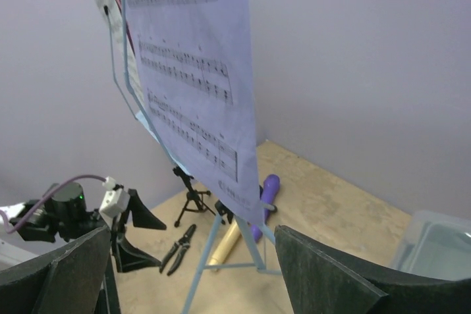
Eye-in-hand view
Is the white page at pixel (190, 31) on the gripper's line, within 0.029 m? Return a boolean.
false

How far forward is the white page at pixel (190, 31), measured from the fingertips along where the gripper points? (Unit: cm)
8.6 cm

